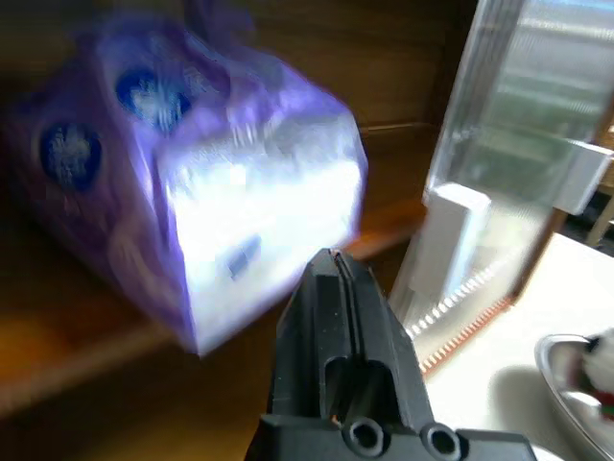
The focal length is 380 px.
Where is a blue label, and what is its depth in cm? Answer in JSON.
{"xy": [71, 149], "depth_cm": 11.4}
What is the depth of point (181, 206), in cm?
10.0
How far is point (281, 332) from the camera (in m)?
0.079
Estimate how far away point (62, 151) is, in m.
0.116
